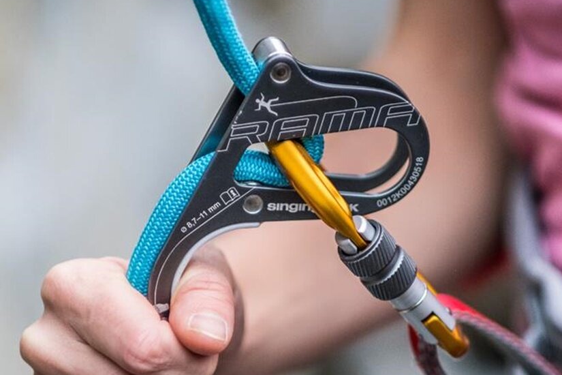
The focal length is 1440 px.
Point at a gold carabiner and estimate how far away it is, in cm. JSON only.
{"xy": [345, 223], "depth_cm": 52.9}
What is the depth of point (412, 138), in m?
0.56
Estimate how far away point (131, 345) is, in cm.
52.9
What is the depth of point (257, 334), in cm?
66.4
